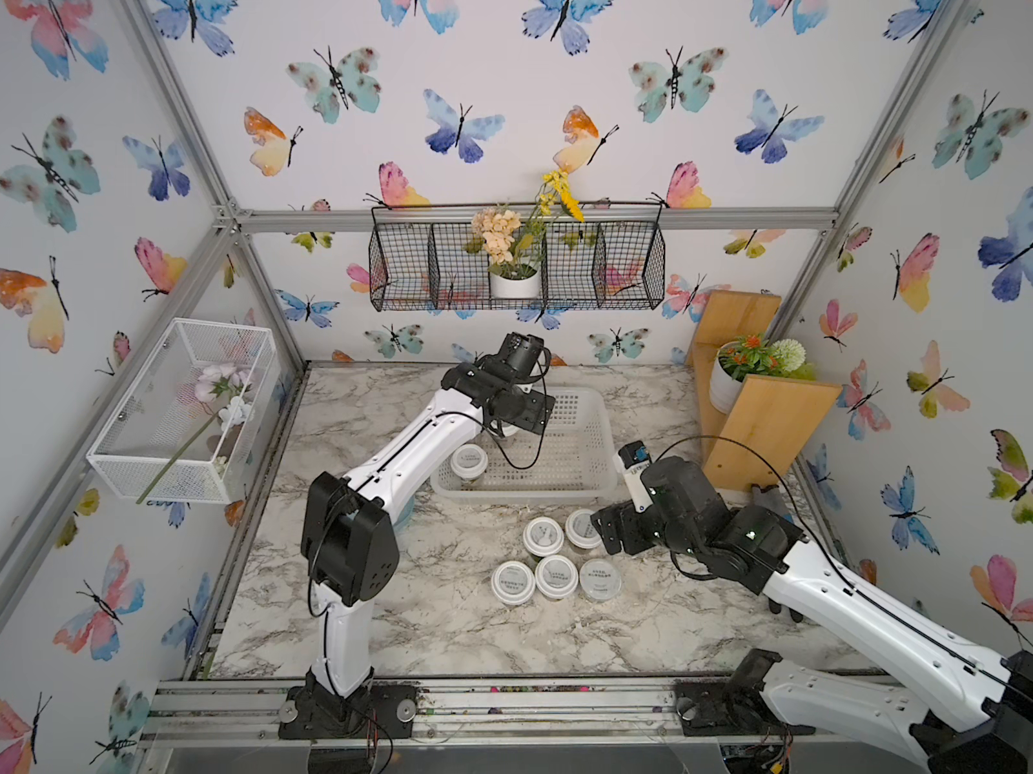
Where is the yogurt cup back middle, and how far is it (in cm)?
(542, 536), 87.1 cm
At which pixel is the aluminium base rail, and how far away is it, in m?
(415, 712), 0.747 m
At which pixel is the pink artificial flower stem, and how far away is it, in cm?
(223, 391), 76.6 cm
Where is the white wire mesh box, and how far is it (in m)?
(198, 413), 0.752 m
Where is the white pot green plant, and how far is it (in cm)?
(734, 360), 94.3 cm
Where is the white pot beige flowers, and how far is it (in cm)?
(511, 241), 84.1 cm
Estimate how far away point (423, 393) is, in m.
1.179
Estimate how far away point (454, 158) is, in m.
0.887
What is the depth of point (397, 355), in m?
1.249
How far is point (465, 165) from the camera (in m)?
0.901
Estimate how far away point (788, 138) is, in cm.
87.0
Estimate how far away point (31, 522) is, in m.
0.530
